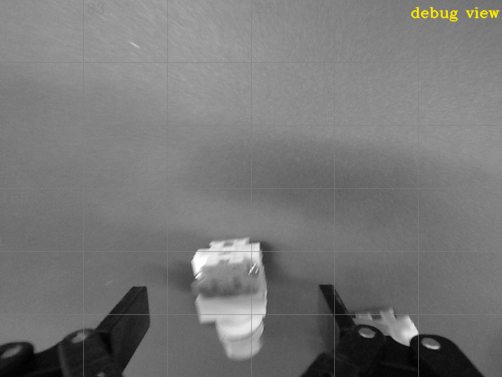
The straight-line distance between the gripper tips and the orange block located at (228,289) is 0.5 inches.
